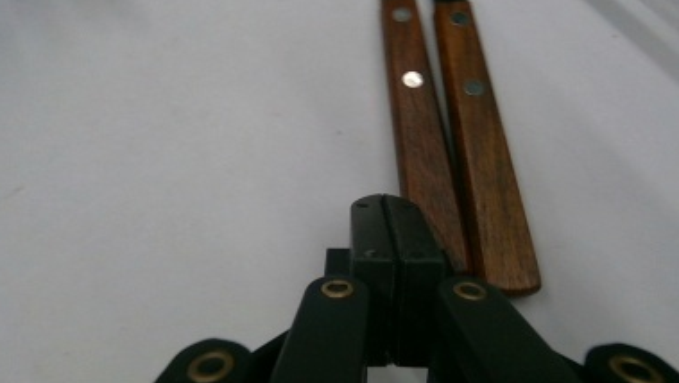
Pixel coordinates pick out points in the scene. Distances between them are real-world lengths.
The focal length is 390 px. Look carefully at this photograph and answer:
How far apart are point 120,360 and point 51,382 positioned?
0.02m

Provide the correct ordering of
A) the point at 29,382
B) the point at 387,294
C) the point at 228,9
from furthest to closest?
the point at 228,9, the point at 29,382, the point at 387,294

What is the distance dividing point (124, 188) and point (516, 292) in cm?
12.0

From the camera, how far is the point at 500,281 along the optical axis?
0.312 ft

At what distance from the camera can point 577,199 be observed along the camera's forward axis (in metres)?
0.11

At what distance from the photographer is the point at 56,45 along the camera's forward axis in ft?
0.49

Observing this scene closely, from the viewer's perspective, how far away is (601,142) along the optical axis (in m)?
0.12

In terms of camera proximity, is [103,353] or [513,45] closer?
[103,353]

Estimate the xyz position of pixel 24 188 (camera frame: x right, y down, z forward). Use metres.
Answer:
(-0.103, -0.001, 0.127)

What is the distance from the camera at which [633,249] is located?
0.11 metres

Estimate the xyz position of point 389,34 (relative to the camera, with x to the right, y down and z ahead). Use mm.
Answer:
(16, -51, 126)

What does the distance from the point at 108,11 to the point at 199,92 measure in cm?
5.9

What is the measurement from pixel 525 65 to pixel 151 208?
5.14 inches

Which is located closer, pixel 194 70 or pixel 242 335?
pixel 242 335

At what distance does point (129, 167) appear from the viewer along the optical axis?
12.7 cm

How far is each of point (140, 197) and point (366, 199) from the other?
0.07 m

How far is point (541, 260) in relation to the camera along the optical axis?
0.351 ft

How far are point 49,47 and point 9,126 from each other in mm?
35

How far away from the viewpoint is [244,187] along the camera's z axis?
12.1cm

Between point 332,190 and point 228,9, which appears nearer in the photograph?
point 332,190

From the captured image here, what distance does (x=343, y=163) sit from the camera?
122mm

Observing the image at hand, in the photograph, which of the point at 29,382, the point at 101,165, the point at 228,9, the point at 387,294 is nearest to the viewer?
the point at 387,294

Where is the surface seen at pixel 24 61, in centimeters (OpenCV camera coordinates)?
(-11.9, -4.9, 14.7)
